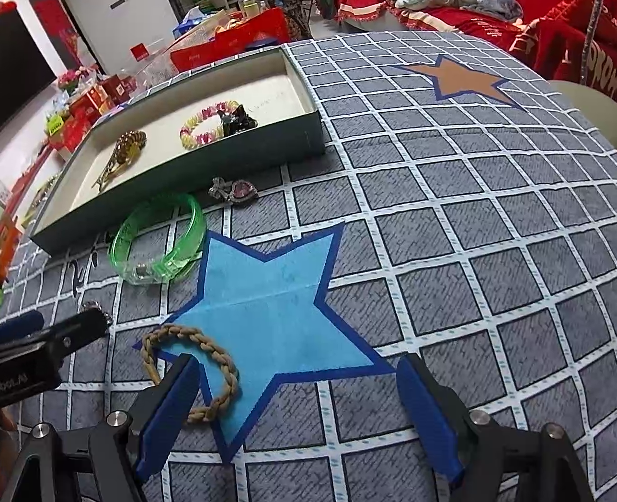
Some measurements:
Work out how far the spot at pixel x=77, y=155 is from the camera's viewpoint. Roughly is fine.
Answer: about 28 centimetres
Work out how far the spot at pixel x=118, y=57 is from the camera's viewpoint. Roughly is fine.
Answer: about 307 centimetres
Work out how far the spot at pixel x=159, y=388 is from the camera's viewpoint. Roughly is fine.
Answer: about 8 centimetres
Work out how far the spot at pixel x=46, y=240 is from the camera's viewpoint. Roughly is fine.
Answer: about 20 centimetres
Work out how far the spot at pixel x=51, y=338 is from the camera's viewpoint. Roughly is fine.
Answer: about 10 centimetres
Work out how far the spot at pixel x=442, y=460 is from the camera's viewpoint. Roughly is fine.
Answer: about 6 centimetres
